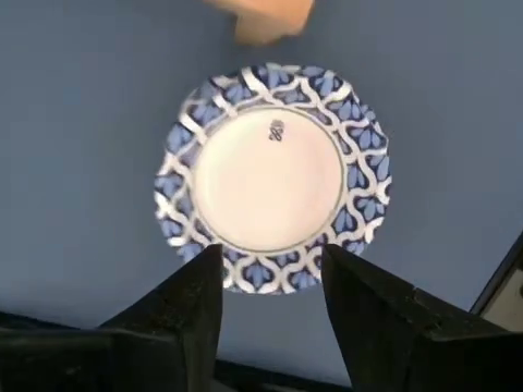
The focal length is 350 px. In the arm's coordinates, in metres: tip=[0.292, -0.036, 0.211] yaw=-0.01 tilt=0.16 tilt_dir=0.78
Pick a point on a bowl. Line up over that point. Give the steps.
Bowl: pixel (269, 179)
Where the gripper would land: (224, 165)
Error right in the picture: about 0.034 m
Error up in the picture: about -0.007 m
Picture right, in the arm's axes = (cos(yaw), sin(yaw)) = (cos(-0.01), sin(-0.01)) = (1.000, -0.010)
Picture up, in the arm's axes = (-sin(yaw), cos(yaw)) = (0.010, 1.000)
Move = error right * picture right + error up * picture up = 0.034 * (1.000, -0.010) + (-0.007) * (0.010, 1.000) = (0.034, -0.007) m
Goal = tip + move = (0.292, -0.036) + (0.034, -0.007) = (0.326, -0.043) m
Length of the move = sqrt(0.034^2 + (-0.007)^2) = 0.035 m
Lined up before moving (within 0.02 m)? 0.035 >= 0.02, so no
